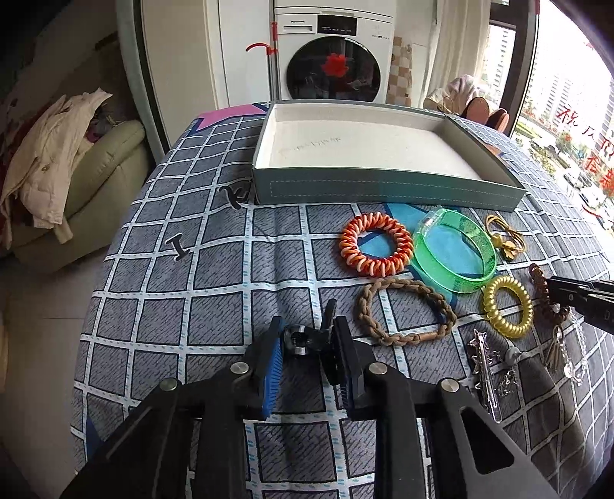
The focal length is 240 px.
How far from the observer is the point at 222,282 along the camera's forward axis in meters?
0.15

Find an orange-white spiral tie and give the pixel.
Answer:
(347, 245)

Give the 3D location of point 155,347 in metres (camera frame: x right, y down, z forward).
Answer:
(-0.098, 0.054, 0.121)

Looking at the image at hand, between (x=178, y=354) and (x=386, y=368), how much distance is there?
0.383 feet

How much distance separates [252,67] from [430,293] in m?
1.28

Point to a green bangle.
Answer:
(487, 261)

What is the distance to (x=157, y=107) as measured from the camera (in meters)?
0.68

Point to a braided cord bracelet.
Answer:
(368, 307)

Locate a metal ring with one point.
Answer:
(302, 341)

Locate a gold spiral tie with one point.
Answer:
(526, 307)

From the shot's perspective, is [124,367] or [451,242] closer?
[124,367]

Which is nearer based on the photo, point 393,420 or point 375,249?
point 393,420

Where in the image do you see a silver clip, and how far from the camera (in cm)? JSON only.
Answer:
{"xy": [483, 361], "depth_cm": 10.6}

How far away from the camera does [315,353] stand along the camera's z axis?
0.12m

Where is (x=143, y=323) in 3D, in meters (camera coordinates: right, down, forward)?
(-0.114, 0.042, 0.130)

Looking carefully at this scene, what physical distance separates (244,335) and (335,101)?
33.4cm

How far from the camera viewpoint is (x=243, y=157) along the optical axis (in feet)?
0.80

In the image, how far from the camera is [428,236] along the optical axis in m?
0.17

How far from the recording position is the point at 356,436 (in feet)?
0.30

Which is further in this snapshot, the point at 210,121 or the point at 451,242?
the point at 210,121

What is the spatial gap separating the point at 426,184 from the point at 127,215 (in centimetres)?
29.2

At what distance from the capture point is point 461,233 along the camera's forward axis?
0.578ft

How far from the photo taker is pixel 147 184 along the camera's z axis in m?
0.23
